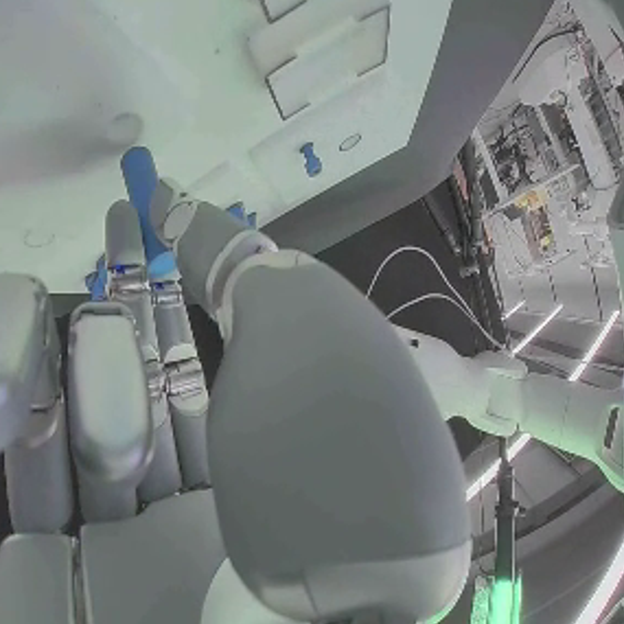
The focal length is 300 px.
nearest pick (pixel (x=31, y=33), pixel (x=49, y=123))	pixel (x=31, y=33)
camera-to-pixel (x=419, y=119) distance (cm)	29.0
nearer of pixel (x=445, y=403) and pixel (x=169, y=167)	pixel (x=169, y=167)
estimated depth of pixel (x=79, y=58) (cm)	7.1
